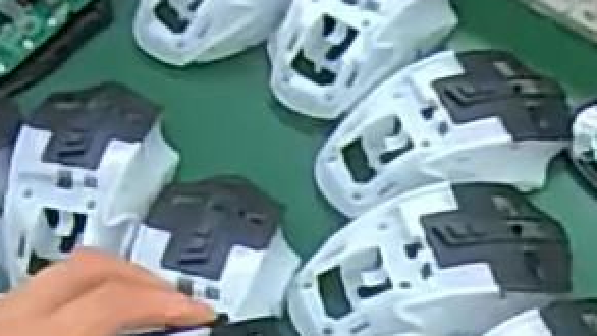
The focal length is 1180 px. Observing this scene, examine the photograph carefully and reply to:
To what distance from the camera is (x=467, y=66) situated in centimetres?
54.1

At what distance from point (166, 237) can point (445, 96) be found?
138 mm

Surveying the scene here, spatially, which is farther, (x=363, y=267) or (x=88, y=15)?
(x=88, y=15)

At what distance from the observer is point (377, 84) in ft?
1.776

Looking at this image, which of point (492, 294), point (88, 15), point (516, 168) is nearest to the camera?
point (492, 294)

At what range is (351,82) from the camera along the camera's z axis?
1.807 ft

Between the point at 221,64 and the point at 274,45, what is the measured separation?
2.9 cm

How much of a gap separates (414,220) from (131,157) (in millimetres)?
127

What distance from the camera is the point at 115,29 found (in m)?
0.583

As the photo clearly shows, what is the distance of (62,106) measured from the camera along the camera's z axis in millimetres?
534

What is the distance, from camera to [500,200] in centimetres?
50.9

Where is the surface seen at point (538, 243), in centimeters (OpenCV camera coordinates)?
(9.9, 3.1, 49.6)

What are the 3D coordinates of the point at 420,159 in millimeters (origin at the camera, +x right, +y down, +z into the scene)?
(52, -3, 511)

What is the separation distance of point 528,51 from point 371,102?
0.090 m

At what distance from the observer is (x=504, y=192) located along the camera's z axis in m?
0.513

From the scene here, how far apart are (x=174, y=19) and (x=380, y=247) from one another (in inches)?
6.77

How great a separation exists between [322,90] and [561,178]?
4.49 inches

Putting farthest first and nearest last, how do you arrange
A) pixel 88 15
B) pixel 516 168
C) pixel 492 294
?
1. pixel 88 15
2. pixel 516 168
3. pixel 492 294

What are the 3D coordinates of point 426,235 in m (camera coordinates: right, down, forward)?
(0.051, 0.027, 0.480)

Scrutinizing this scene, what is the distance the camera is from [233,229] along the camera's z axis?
1.585ft

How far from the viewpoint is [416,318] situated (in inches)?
18.62
